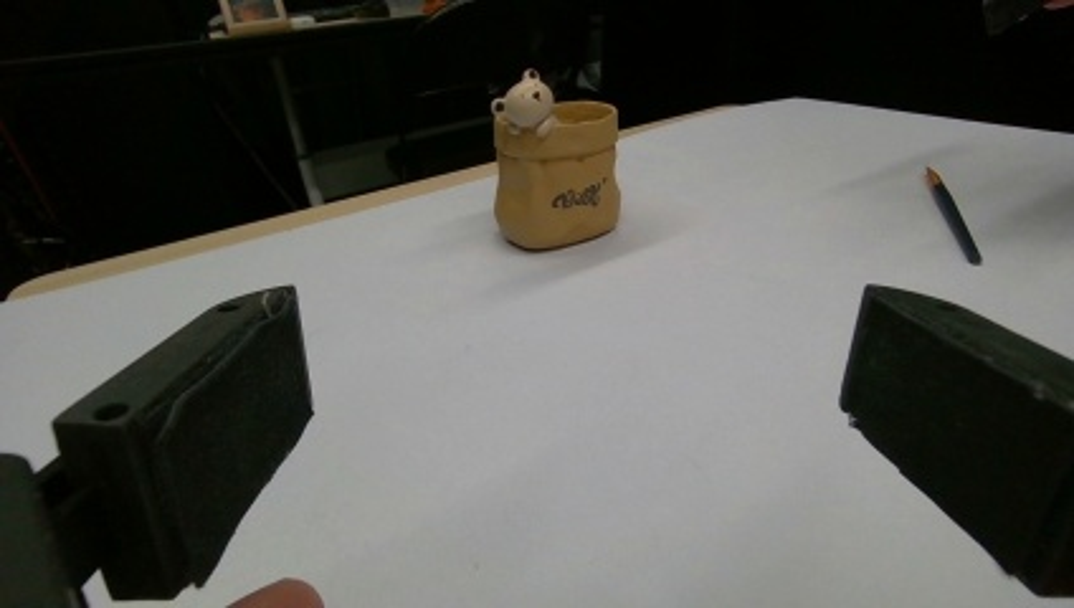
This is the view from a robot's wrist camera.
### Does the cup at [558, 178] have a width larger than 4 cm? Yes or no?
Yes

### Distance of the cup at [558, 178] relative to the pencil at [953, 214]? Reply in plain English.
About 24.8 cm, straight-line.

